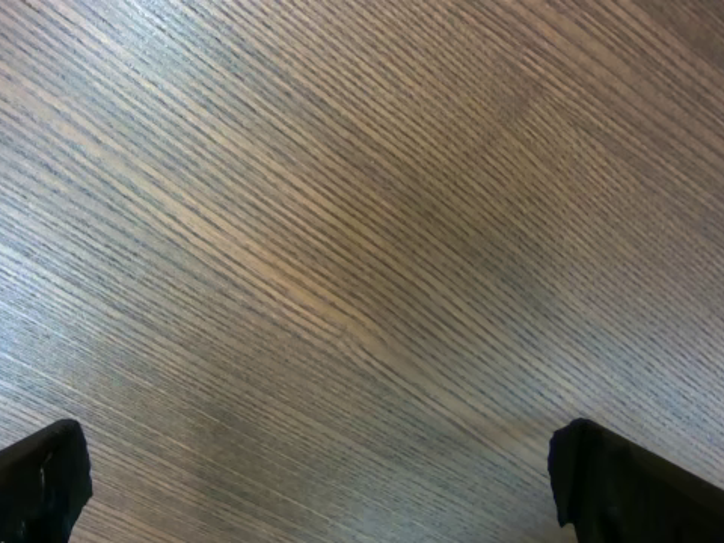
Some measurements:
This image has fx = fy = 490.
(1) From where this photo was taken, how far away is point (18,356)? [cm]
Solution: Somewhere near 14.9 centimeters.
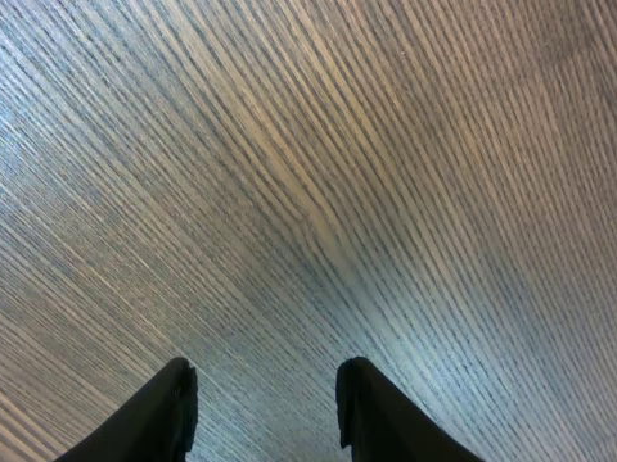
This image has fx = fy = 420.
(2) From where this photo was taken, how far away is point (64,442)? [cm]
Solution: Somewhere near 15.4 centimeters.
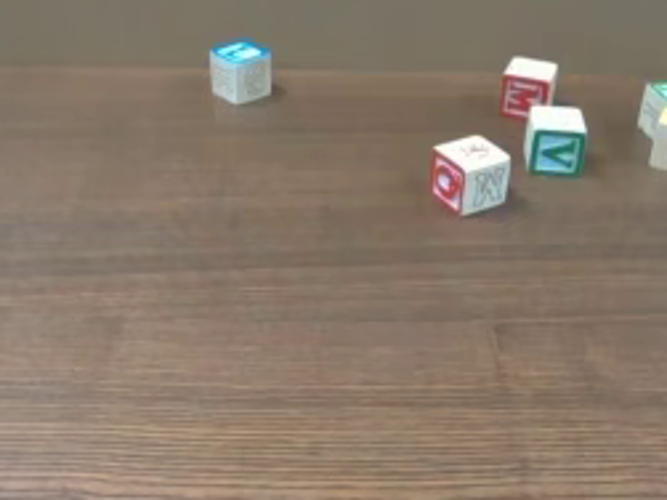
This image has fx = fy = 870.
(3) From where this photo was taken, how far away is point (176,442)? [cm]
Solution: Somewhere near 32.8 centimeters.
